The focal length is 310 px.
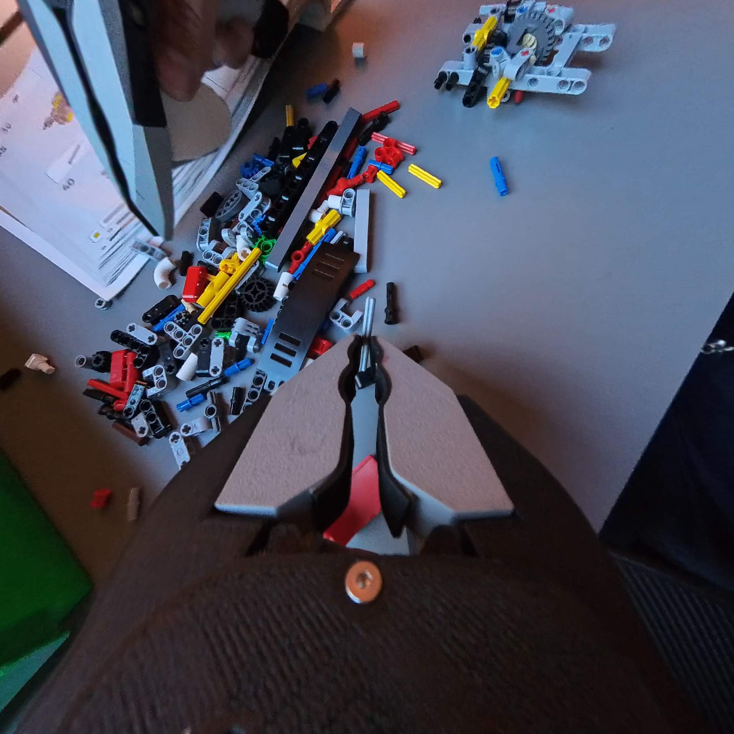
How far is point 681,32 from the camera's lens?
0.189 metres

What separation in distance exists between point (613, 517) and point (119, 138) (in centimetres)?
40.0

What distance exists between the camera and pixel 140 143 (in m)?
0.146

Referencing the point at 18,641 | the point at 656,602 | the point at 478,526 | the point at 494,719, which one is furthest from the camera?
the point at 656,602

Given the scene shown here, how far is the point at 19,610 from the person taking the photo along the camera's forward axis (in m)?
0.131

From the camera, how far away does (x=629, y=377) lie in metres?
0.153

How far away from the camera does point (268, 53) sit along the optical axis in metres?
0.197

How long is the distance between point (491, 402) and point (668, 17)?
269mm

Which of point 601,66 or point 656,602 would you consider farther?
point 601,66

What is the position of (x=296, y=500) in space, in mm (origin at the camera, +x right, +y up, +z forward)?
(-15, -29, 66)

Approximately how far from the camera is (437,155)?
0.194 metres

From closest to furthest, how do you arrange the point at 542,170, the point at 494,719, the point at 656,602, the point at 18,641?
1. the point at 494,719
2. the point at 18,641
3. the point at 656,602
4. the point at 542,170

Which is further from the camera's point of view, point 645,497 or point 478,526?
point 645,497

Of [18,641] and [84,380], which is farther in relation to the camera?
[84,380]

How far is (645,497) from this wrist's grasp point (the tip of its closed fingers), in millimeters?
262

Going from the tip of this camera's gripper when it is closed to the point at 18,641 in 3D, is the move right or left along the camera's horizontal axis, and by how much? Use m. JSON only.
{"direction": "left", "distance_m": 0.139}

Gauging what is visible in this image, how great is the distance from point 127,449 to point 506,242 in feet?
0.820

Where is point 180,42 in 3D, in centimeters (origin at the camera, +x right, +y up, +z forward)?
(-8.4, 14.6, 13.9)

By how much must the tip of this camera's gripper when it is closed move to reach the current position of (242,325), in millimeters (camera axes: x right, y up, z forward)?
(-69, 8, 18)

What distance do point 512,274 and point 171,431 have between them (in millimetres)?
214

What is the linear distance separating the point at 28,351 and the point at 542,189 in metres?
0.340

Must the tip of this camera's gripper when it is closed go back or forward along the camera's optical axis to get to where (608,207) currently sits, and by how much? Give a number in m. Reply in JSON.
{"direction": "forward", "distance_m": 0.020}

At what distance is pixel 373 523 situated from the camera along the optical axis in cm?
15.5

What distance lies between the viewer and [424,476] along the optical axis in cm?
7.1

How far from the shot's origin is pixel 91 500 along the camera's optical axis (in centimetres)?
17.6

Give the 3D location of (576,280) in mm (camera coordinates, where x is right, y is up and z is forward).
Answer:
(114, 47, 167)

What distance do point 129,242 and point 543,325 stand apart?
10.54 inches
